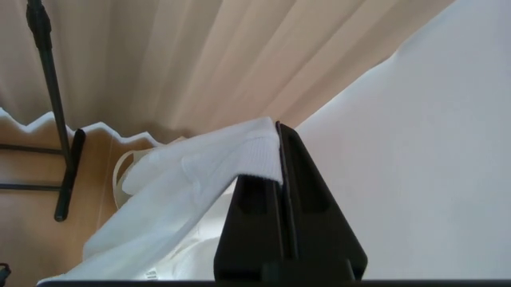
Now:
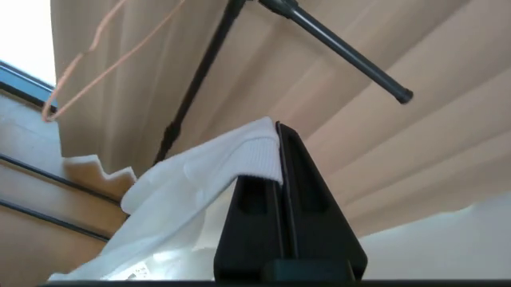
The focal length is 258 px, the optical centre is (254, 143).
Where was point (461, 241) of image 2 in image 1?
[388, 87]
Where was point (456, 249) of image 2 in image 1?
[385, 96]
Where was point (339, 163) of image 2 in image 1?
[251, 33]
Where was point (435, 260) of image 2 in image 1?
[369, 113]
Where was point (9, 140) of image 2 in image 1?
out of view
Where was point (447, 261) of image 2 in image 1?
[378, 110]
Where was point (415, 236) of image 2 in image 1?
[351, 98]
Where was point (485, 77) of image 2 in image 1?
out of view
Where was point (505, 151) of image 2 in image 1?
out of view
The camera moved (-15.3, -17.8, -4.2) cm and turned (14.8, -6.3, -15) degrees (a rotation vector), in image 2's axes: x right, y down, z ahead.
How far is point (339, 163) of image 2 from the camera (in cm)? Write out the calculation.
In image 1: (251, 33)
Lens distortion: small
With the camera's turn undone = (251, 33) rotated by (-14.8, 6.3, 15) degrees = (297, 110)
Disparity in y = 110 - 163 = -53 px
Pixels from centre = 110 - 143 = -33 px
Depth = (focal length * move down - pixels from centre * move ahead) / disparity = (258 * (-17.8) - (-33) * (-4.2)) / (-53) = (-4592.4 - 138.6) / (-53) = -4731 / (-53) = 89.3 cm
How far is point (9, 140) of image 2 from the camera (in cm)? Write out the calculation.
In image 1: out of view, so can't triangulate
Depth by eye: about 109.4 cm
